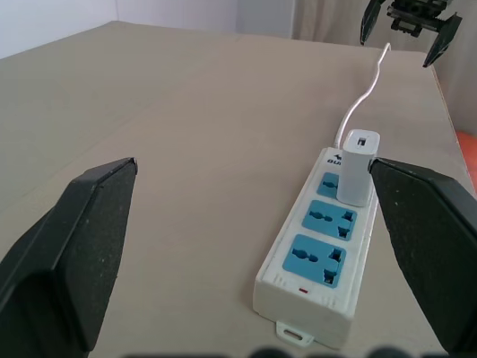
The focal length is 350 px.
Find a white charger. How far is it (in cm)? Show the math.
Position in the image: (360, 144)
Edge pixels: (351, 205), (363, 130)
Size in the image = sqrt((363 - 351)**2 + (205 - 130)**2) = 76 px
Physical size ~ 6.1 cm
Distance from the camera = focal length * physical size / size in the image = 350 * 6.1 / 76 = 28.1 cm
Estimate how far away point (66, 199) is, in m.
0.07
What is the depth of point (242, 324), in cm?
21.9
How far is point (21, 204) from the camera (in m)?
0.31
